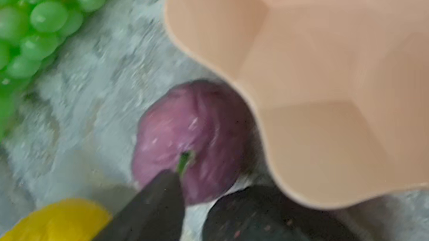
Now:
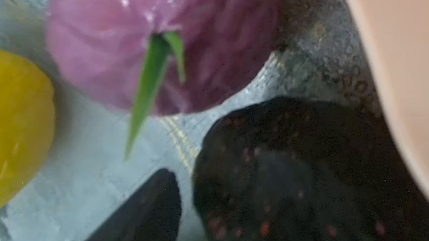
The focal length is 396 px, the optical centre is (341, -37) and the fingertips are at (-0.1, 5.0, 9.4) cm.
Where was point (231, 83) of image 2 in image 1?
[217, 181]
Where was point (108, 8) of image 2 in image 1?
[163, 145]
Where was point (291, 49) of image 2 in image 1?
[255, 172]
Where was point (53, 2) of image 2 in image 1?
[138, 148]
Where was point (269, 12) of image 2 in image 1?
[236, 145]
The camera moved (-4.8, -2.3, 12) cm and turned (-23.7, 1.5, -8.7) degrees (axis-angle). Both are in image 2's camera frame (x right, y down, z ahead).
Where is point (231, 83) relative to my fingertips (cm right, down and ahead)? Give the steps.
In image 1: (217, 181)
Lens distortion: small, but non-square pixels can throw off triangulation
Depth by eye ≈ 9.5 cm
Right of the camera ≈ -2.6 cm
Down from the camera ≈ 2.7 cm
Offset = (right, down, depth) − fingertips = (-2.6, 2.7, 9.5) − (-0.1, 5.0, 9.4) = (-2.5, -2.3, 0.1) cm
Would the fingertips close on that exact spot? no
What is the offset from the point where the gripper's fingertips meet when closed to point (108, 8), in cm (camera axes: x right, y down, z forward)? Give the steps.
In image 1: (163, 145)
Lens distortion: small, but non-square pixels can throw off triangulation
Depth by eye ≈ 8.0 cm
Right of the camera = (x − centre x) × depth / focal length = (108 − 341) × 8.0 / 396 = -4.7 cm
Down from the camera = (y − centre y) × depth / focal length = (8 − (-37)) × 8.0 / 396 = 0.9 cm
Offset = (right, down, depth) − fingertips = (-4.7, 0.9, 8.0) − (-0.1, 5.0, 9.4) = (-4.6, -4.1, -1.4) cm
Would the fingertips close on that exact spot? no
